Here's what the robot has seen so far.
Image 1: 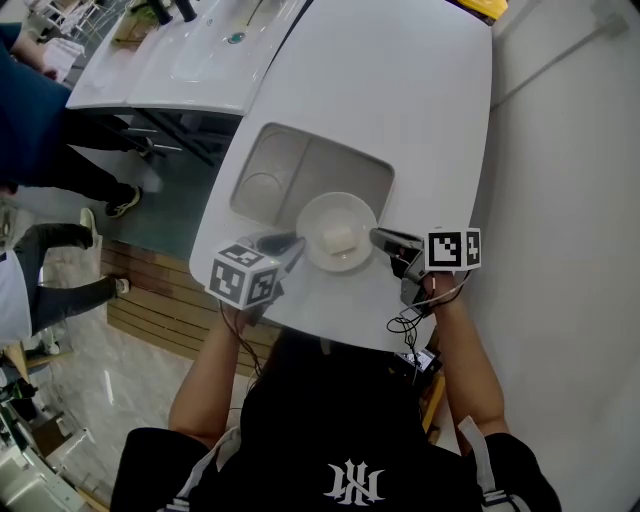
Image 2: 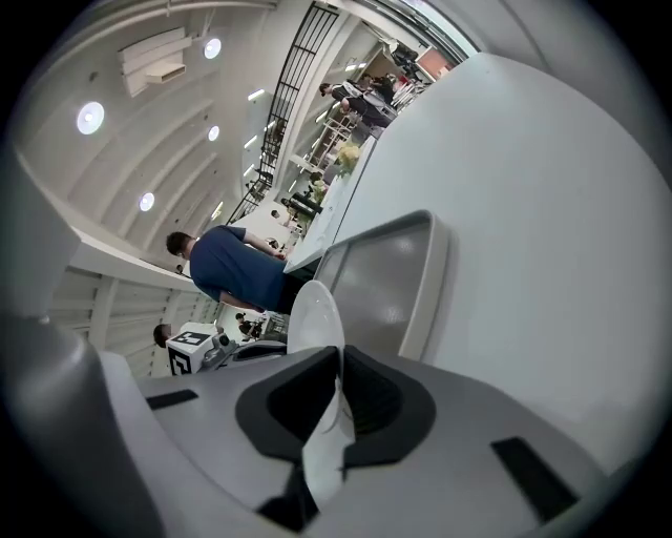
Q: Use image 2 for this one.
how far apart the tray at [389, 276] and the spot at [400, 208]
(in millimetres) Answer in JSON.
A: {"value_mm": 133}
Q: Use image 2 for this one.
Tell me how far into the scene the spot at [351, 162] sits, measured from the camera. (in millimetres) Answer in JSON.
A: {"value_mm": 704}
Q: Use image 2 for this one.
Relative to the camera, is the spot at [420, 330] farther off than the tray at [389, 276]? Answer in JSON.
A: {"value": false}
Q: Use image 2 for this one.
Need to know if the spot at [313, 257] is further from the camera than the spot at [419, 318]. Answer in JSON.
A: {"value": true}
